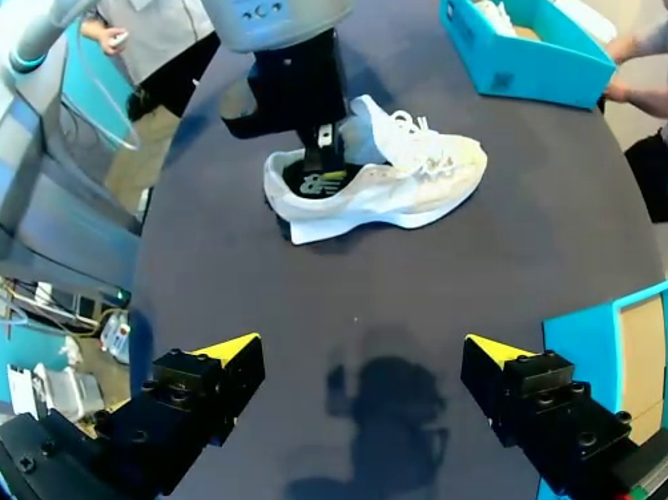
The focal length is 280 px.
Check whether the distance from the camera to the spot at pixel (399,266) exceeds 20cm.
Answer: Yes.
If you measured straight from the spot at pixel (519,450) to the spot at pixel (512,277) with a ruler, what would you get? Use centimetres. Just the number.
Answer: 24.0
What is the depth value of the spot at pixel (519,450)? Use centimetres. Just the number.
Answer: 23.1
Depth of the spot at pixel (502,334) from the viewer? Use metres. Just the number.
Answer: 0.290
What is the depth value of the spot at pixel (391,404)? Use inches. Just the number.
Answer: 11.5
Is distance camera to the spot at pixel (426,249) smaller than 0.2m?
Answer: No.
